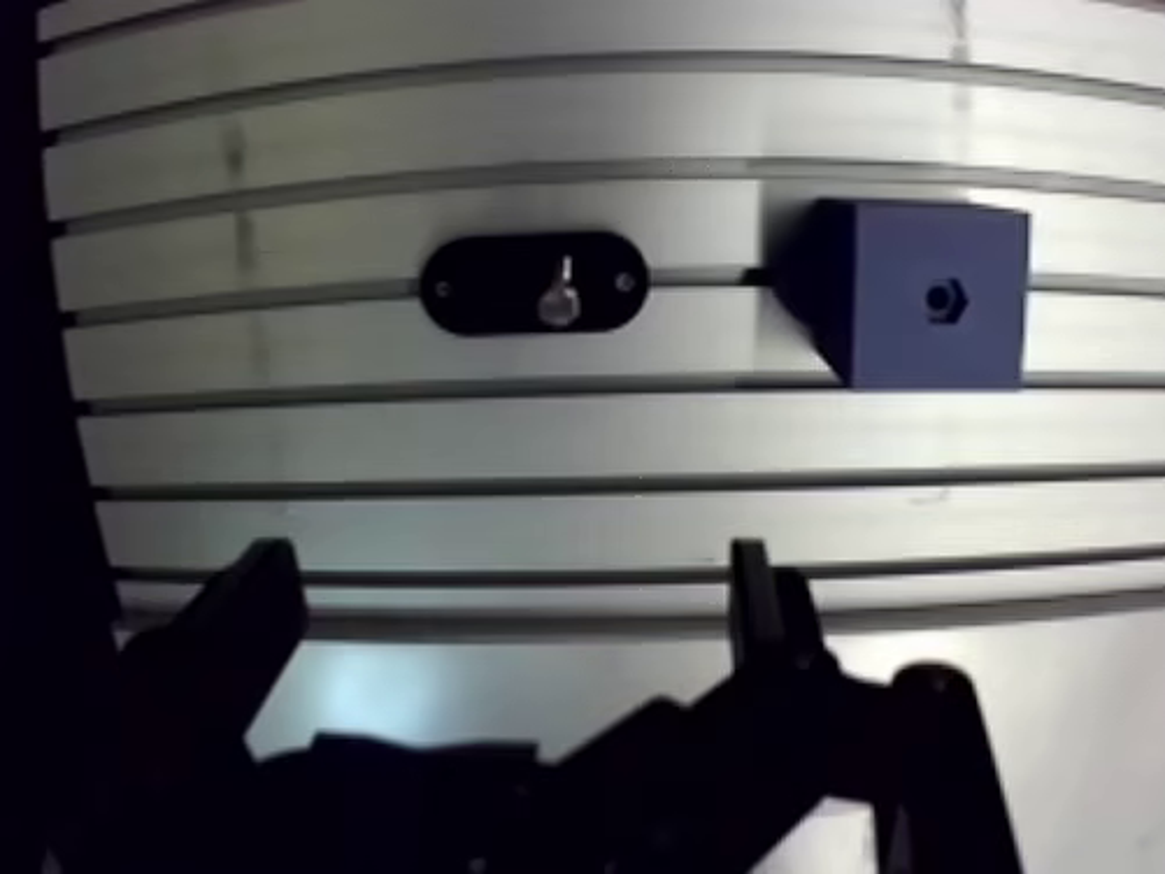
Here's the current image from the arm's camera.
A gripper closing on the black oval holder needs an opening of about 4.4cm.
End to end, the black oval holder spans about 10.5cm.
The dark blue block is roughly 7.4cm across.
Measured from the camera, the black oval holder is 38.9cm away.
